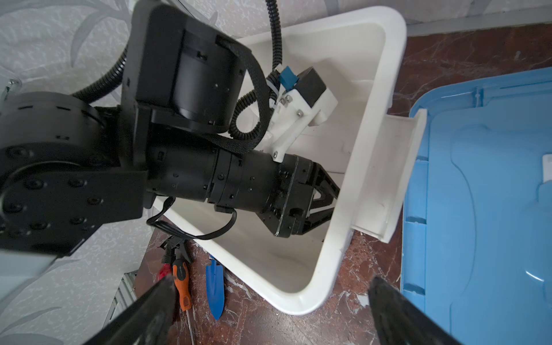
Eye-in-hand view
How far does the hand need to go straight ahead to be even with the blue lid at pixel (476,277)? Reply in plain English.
Depth-wise, along the approach, the blue lid at pixel (476,277) lies in front of the fingers by 7.4cm.

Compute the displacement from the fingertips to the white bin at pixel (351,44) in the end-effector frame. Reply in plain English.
The fingertips will meet the white bin at pixel (351,44) after a gripper-frame move of 8.2cm right, 10.7cm up and 15.6cm forward.

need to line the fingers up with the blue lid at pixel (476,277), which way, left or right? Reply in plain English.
To bring the tool in line with the blue lid at pixel (476,277), nudge it right.

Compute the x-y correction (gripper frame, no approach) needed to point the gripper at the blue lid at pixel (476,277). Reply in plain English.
To center the blue lid at pixel (476,277) on the tool axis, the gripper moves 22.2cm right and 9.6cm down.

